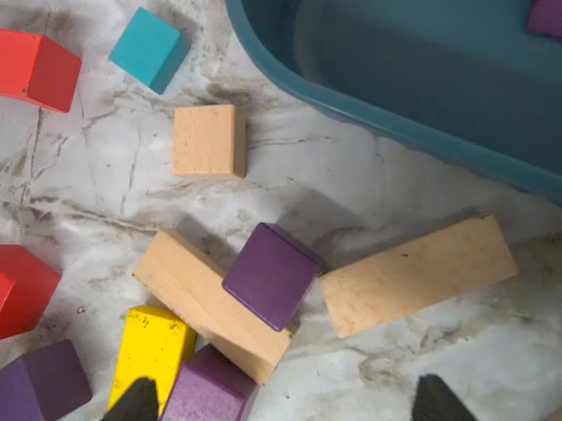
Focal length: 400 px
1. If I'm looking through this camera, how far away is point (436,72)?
Approx. 17.8 centimeters
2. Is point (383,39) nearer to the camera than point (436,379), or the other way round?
Point (436,379)
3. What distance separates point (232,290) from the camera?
Approx. 16.3 centimeters
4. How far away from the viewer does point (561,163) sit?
Approx. 16.7 centimeters
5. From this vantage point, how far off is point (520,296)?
Approx. 16.9 centimeters
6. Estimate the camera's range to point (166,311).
Approx. 19.4 centimeters
